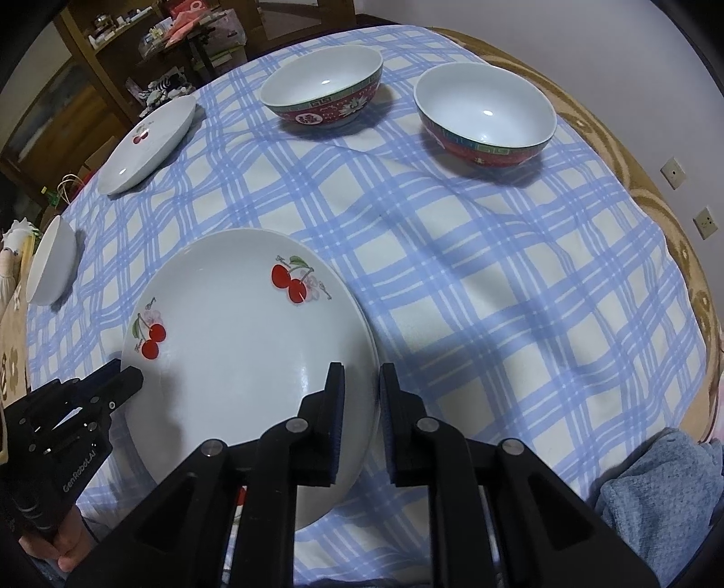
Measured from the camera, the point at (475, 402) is 14.3 cm away.
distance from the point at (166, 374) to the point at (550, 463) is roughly 27.4 cm
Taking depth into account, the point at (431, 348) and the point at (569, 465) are 13.4 cm apart.
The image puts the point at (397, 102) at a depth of 21.7 cm.
